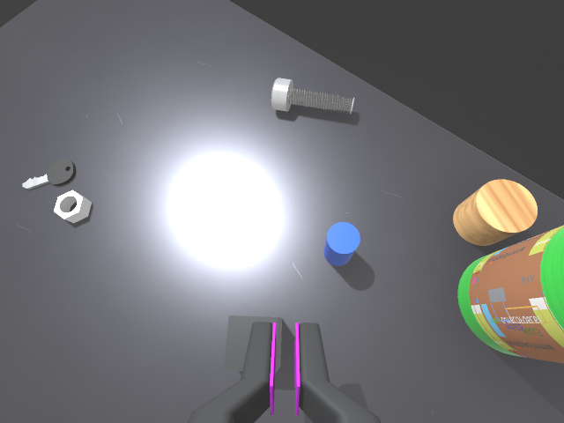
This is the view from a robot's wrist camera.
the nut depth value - 23.5 cm
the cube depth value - 17.3 cm
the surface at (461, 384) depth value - 18.2 cm
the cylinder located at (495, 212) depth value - 18.0 cm
